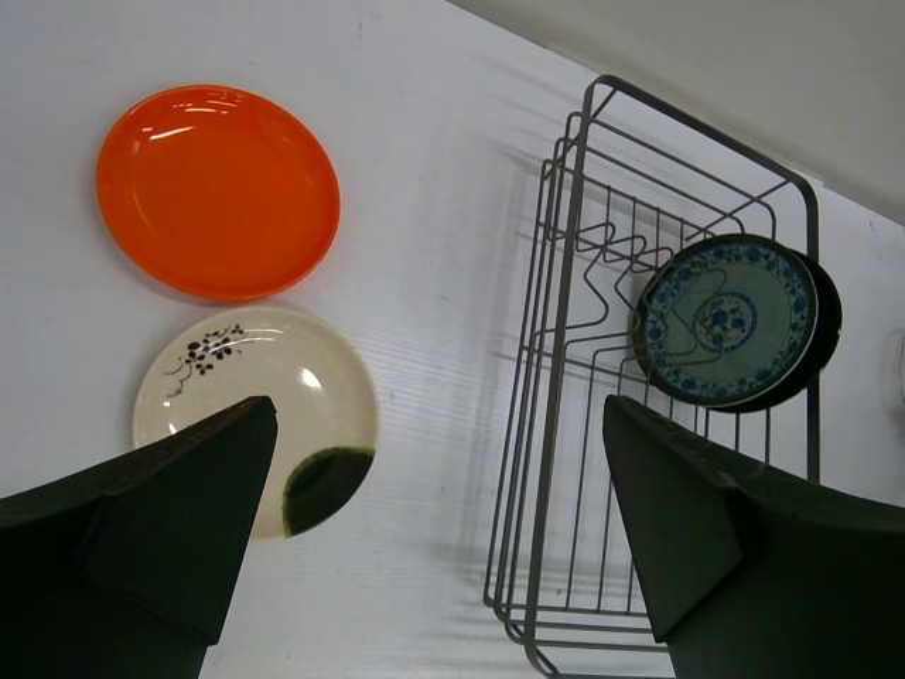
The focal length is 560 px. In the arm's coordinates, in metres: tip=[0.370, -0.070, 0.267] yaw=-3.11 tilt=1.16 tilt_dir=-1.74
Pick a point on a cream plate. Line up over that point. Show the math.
Cream plate: at (284, 354)
Spot straight below the gripper: (292, 449)
Error right in the image ≈ -0.009 m
Error up in the image ≈ 0.064 m
Image right, in the arm's axes = (cos(yaw), sin(yaw)) = (cos(-3.11), sin(-3.11)) = (-1.000, -0.032)
Image up, in the arm's axes = (-sin(yaw), cos(yaw)) = (0.032, -1.000)
Move = error right × image right + error up × image up = -0.009 × (-1.000, -0.032) + 0.064 × (0.032, -1.000) = (0.011, -0.064) m
Goal = tip + move = (0.370, -0.070) + (0.011, -0.064) = (0.381, -0.134) m
Length of the move = √(0.011² + (-0.064)²) = 0.065 m
Lined up already (within 0.02 m)? 0.065 ≥ 0.02, so no
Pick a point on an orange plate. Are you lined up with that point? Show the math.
Orange plate: at (218, 190)
Spot straight below the gripper: (292, 449)
Error right in the image ≈ -0.062 m
Error up in the image ≈ 0.174 m
Image right, in the arm's axes = (cos(yaw), sin(yaw)) = (cos(-3.11), sin(-3.11)) = (-1.000, -0.032)
Image up, in the arm's axes = (-sin(yaw), cos(yaw)) = (0.032, -1.000)
Move = error right × image right + error up × image up = -0.062 × (-1.000, -0.032) + 0.174 × (0.032, -1.000) = (0.068, -0.172) m
Goal = tip + move = (0.370, -0.070) + (0.068, -0.172) = (0.438, -0.242) m
Length of the move = √(0.068² + (-0.172)²) = 0.185 m
Lined up (within 0.02 m)? 0.185 ≥ 0.02, so no
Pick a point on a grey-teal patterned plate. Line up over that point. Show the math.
Grey-teal patterned plate: at (727, 314)
Spot straight below the gripper: (292, 449)
Error right in the image ≈ 0.335 m
Error up in the image ≈ 0.111 m
Image right, in the arm's axes = (cos(yaw), sin(yaw)) = (cos(-3.11), sin(-3.11)) = (-1.000, -0.032)
Image up, in the arm's axes = (-sin(yaw), cos(yaw)) = (0.032, -1.000)
Move = error right × image right + error up × image up = 0.335 × (-1.000, -0.032) + 0.111 × (0.032, -1.000) = (-0.331, -0.122) m
Goal = tip + move = (0.370, -0.070) + (-0.331, -0.122) = (0.039, -0.192) m
Length of the move = √((-0.331)² + (-0.122)²) = 0.353 m
Lined up already (within 0.02 m)? 0.353 ≥ 0.02, so no
